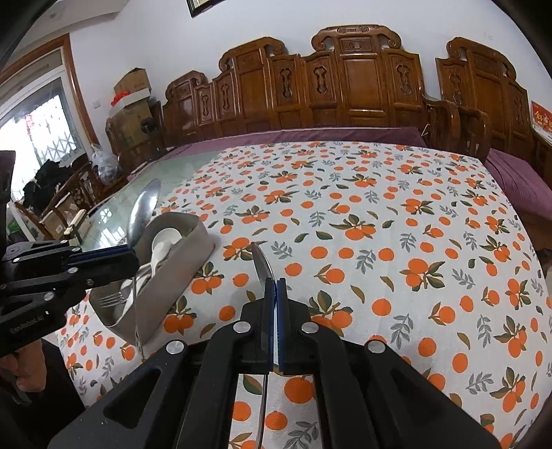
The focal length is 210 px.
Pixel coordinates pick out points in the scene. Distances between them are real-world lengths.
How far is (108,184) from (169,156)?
65.5 cm

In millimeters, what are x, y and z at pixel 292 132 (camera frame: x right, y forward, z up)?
(98, 1107, 571)

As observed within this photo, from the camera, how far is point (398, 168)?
0.39 meters

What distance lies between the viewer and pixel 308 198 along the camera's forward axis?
0.37 metres

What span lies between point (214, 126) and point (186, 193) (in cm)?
121.2

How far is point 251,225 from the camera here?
34.2 centimetres

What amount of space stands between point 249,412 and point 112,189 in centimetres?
200.4

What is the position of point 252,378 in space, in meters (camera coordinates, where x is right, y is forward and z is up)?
(-0.021, 0.166, -0.137)

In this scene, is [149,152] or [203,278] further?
[149,152]

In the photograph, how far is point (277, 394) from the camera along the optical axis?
0.492 feet

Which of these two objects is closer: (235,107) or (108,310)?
(108,310)

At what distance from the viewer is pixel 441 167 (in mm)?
363

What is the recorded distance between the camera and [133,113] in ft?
4.71

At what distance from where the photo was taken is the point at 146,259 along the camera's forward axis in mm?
325

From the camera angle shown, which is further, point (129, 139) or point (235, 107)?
point (129, 139)

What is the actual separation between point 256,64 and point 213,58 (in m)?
0.42

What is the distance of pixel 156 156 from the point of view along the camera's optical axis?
160.4cm
